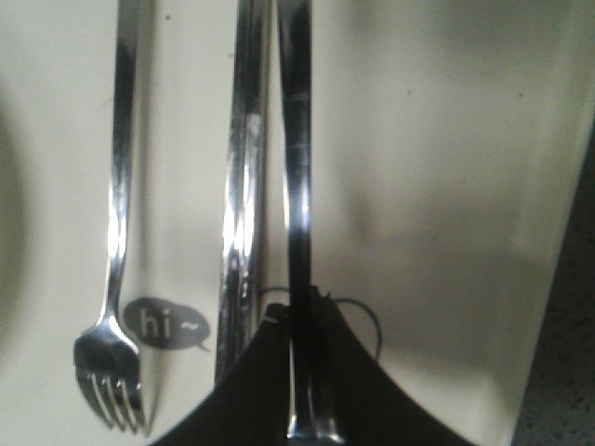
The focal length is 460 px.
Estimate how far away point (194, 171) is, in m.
0.149
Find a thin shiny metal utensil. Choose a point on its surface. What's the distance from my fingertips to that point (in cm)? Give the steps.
Where the fingertips would meet: at (306, 337), depth ~ 11.7 cm
Thin shiny metal utensil: at (238, 296), depth ~ 15.2 cm
Forward = object depth - fingertip depth = 15.2 - 11.7 = 3.5 cm
Right of the fingertips ~ -2.2 cm
Down from the fingertips ~ -0.4 cm
Total distance = sqrt(forward**2 + right**2 + down**2) = sqrt(3.5**2 + (-2.2)**2 + (-0.4)**2) = 4.2 cm
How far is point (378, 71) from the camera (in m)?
0.133
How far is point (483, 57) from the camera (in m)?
0.126
